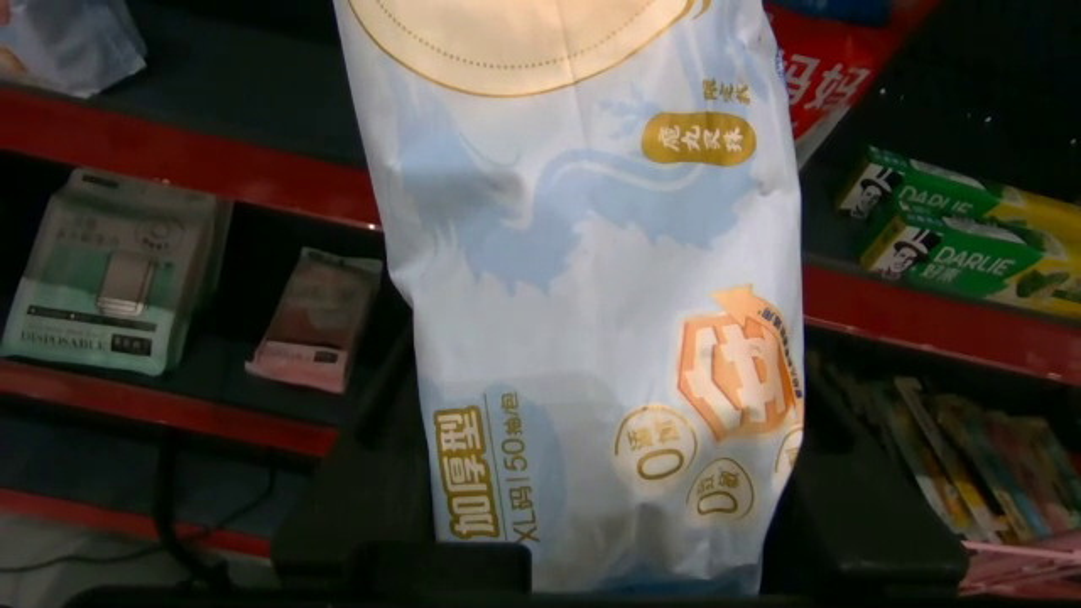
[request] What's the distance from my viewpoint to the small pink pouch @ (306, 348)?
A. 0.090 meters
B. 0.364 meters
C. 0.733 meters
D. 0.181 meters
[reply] C
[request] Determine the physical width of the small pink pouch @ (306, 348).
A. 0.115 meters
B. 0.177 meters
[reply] A
